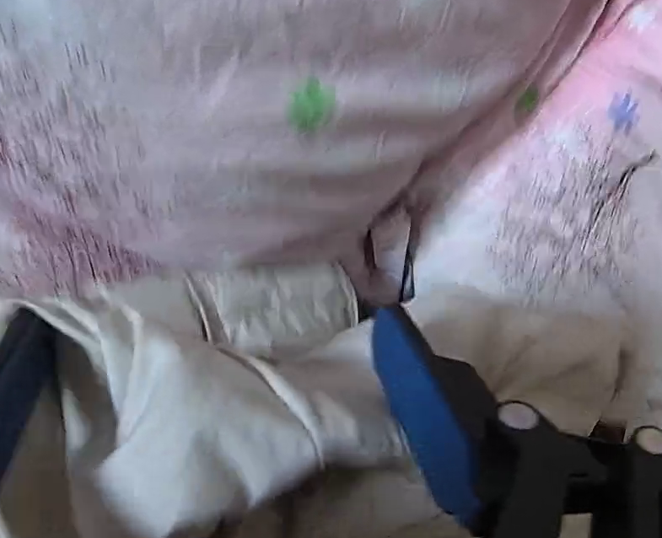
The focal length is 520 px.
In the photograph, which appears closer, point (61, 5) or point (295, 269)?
point (61, 5)

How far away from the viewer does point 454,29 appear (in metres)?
0.223

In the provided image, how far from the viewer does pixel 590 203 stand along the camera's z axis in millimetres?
319

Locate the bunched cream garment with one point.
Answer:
(216, 486)

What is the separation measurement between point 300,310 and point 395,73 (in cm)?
12.8

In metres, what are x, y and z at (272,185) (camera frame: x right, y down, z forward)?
(-0.026, -0.038, 0.233)

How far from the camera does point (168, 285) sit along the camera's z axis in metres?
0.236

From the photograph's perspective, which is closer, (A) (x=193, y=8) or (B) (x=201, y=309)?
(A) (x=193, y=8)

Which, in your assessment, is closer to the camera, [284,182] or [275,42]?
[275,42]

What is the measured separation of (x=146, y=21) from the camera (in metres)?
0.166

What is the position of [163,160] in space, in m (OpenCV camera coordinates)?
(-0.069, -0.045, 0.203)

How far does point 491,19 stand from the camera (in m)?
0.228

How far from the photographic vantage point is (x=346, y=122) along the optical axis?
229mm

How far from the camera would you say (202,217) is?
0.750 feet

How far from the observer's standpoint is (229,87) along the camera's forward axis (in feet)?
0.638

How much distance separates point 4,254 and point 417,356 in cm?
20.1

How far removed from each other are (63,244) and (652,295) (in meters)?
0.412

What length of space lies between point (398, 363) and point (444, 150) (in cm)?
23.6
